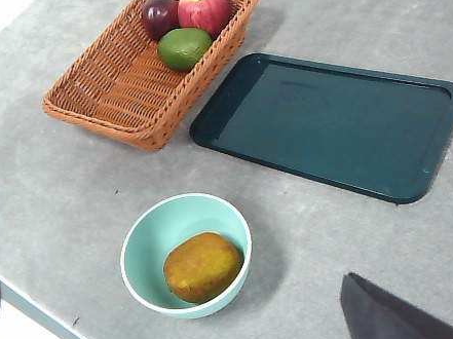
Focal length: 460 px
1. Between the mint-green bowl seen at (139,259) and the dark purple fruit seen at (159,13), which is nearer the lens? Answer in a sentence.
Depth-wise, of the dark purple fruit seen at (159,13) and the mint-green bowl seen at (139,259), the nearer is the mint-green bowl.
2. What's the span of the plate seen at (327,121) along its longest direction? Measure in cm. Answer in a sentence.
The estimate for the length of the plate seen at (327,121) is 26.8 cm.
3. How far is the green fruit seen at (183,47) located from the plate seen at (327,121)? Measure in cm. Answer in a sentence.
The green fruit seen at (183,47) and the plate seen at (327,121) are 20.1 cm apart.
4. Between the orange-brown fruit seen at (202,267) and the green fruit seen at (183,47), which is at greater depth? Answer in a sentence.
Of the pair the orange-brown fruit seen at (202,267) and the green fruit seen at (183,47), the one farther out is the green fruit.
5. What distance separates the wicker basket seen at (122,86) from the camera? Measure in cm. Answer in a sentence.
The distance from the camera to the wicker basket seen at (122,86) comes out to 65.2 cm.
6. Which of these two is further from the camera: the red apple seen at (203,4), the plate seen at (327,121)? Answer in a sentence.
Looking at the red apple seen at (203,4) and the plate seen at (327,121), the one further back is the red apple.
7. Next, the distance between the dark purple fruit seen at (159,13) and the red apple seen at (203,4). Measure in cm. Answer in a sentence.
The distance from the dark purple fruit seen at (159,13) to the red apple seen at (203,4) is 6.8 cm.
